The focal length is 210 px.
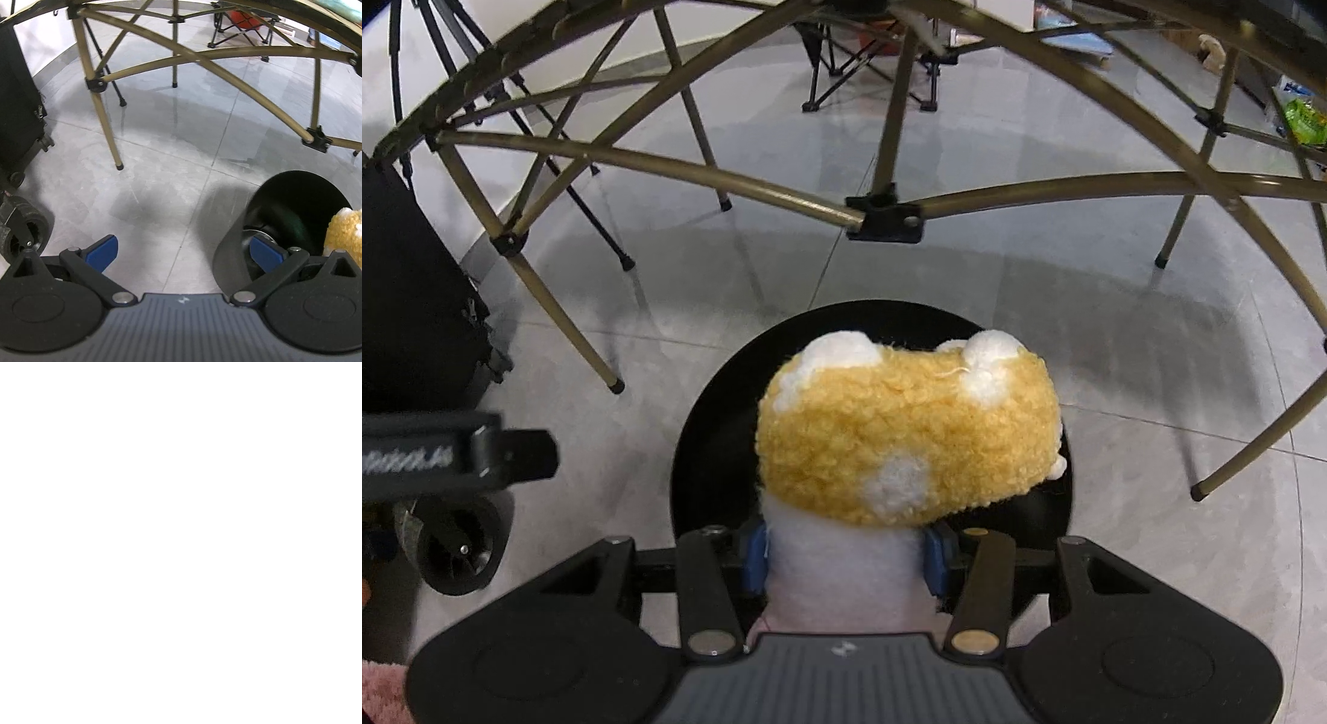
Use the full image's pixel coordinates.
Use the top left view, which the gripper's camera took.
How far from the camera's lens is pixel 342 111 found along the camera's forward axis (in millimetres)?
787

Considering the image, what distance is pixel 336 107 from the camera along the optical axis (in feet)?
2.618

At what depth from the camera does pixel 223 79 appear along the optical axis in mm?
241

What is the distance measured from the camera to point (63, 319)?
0.136 feet

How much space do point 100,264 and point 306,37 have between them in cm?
201.0

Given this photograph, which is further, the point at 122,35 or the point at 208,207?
the point at 208,207

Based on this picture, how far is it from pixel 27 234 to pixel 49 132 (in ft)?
1.488

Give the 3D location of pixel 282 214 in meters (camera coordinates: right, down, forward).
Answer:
(0.217, 0.071, 0.403)

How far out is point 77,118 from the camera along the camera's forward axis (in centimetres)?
70.4

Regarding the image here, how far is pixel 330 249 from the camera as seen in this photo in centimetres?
15.1

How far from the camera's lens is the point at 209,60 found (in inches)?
9.07

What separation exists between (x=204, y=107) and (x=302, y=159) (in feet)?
1.300

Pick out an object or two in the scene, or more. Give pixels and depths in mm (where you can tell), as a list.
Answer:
- folding chair (241, 25)
- black bin (297, 200): 343 mm

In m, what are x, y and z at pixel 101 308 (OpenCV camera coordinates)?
(-0.024, 0.038, 0.050)

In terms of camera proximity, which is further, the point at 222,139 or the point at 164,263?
the point at 222,139

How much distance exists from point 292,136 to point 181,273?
600mm

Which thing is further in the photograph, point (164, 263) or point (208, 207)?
point (208, 207)

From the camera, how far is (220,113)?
71.3 centimetres
